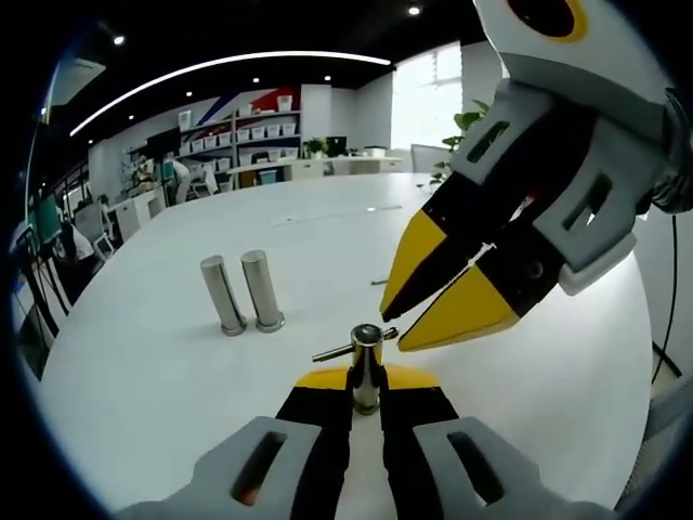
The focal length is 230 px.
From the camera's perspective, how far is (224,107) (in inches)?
143.37

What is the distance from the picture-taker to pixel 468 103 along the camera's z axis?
216.7 cm

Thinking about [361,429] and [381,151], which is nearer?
[361,429]

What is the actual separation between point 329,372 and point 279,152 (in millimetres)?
5237

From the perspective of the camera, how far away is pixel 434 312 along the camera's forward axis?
77 mm

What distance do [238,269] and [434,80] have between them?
4.020 meters

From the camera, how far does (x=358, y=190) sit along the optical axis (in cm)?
70.5

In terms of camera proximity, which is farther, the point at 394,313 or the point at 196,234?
the point at 196,234

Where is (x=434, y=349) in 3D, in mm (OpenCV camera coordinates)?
(55, 63, 160)

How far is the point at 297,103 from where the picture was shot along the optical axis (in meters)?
4.219

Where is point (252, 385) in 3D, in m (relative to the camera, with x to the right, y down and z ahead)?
(-0.074, 0.081, 0.128)

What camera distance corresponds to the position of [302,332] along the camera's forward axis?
0.176 metres

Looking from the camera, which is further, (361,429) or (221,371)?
(221,371)

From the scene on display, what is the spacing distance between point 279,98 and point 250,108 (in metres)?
0.686

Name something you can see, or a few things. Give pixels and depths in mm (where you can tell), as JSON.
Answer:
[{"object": "short metal pin", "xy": [367, 361], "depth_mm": 95}, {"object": "thin cotter pin", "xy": [334, 351]}]

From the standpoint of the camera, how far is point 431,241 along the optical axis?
8.6 centimetres

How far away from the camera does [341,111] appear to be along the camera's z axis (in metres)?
4.717

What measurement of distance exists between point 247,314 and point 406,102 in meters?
4.526
